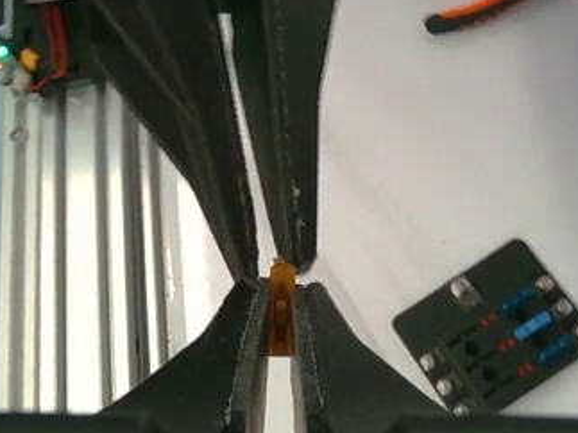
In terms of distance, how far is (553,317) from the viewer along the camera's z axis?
352 mm

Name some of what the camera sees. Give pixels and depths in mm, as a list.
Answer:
- amber fuse (281,287): 138 mm
- fuse box (498,324): 358 mm

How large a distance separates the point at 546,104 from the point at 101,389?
1.017 feet

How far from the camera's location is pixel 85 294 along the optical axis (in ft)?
1.444

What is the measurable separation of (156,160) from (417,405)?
15.52 inches

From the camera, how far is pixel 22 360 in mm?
436

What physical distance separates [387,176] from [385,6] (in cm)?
11.8

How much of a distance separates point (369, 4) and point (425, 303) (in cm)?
20.0

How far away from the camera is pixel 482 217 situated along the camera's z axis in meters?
0.395

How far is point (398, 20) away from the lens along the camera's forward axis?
447mm

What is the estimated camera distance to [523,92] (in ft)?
1.349

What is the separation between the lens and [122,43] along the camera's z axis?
18.6 centimetres

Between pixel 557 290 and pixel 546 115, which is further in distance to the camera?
pixel 546 115

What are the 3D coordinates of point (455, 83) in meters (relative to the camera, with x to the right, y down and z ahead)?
(0.101, -0.081, 0.424)

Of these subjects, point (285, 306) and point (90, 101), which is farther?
point (90, 101)

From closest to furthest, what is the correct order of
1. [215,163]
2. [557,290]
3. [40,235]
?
1. [215,163]
2. [557,290]
3. [40,235]

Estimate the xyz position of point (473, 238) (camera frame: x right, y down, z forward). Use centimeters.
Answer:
(10.3, 1.2, 39.3)

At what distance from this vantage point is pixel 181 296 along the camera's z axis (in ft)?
1.396
